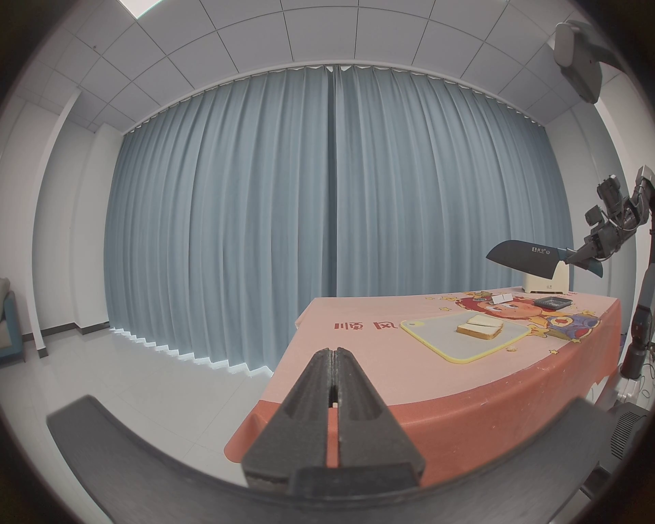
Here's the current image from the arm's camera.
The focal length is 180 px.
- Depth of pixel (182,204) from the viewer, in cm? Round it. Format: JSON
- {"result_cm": 126}
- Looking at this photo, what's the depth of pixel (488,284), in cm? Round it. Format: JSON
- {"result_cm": 117}
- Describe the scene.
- A table with a pink and red cartoon tablecloth stands in a room with long blue-grey curtains. On it are a yellow-edged board with a pale yellow block-like item and a few small objects. On the right, a black robot arm holds a dark-bladed knife above the table.
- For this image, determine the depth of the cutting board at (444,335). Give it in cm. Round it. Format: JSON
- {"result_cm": 30}
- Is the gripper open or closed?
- The gripper is closed, with its two fingers together.
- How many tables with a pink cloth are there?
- There is one table with a pink cloth.
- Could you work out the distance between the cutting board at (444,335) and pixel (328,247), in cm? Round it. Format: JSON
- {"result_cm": 97}
